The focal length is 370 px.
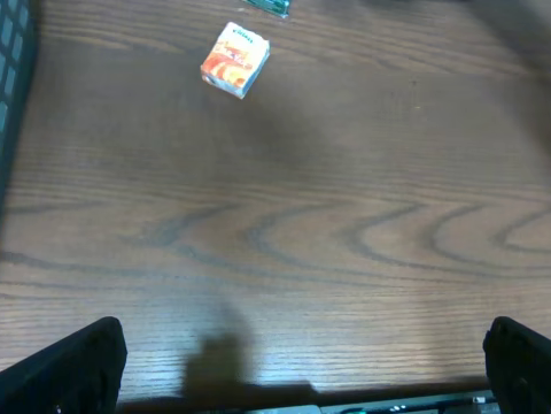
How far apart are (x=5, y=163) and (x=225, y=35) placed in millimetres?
264

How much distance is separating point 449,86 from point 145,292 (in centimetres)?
45.0

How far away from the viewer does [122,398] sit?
364mm

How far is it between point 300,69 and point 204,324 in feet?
1.037

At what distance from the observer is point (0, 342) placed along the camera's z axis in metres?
0.363

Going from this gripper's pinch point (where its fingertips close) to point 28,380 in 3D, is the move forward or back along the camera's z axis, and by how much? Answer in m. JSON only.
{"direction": "back", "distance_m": 0.024}

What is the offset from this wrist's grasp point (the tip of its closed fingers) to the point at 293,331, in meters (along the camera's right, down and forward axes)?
(0.014, 0.098, 0.300)

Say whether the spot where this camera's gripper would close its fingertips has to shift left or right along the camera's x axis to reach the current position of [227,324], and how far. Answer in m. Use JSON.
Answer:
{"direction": "left", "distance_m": 0.054}

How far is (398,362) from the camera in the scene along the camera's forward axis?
400mm

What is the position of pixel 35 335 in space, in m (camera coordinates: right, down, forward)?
(-0.228, 0.122, 0.367)

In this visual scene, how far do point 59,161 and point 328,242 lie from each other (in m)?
0.299

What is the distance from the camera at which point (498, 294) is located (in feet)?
1.409

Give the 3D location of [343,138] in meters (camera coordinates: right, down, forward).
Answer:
(0.083, -0.083, 0.447)

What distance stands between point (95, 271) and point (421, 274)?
0.353 metres

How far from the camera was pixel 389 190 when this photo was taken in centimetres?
44.1

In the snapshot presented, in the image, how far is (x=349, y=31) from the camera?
1.572ft

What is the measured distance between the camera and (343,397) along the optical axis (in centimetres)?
38.6

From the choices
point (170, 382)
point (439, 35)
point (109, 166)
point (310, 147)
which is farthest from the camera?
point (439, 35)

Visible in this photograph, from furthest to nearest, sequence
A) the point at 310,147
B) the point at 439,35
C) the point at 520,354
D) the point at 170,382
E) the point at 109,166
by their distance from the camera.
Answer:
the point at 439,35
the point at 310,147
the point at 109,166
the point at 170,382
the point at 520,354

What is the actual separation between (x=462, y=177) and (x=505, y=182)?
0.063m

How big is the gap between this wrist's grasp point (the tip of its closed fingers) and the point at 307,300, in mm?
317

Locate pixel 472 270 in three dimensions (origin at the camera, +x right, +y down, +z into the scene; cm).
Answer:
(23.7, 7.7, 43.2)

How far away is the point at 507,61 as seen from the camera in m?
0.502

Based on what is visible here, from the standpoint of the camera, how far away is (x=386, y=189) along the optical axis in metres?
0.441

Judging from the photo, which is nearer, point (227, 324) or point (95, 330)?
point (95, 330)

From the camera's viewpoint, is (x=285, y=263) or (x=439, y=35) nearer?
(x=285, y=263)

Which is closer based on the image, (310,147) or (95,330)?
(95,330)
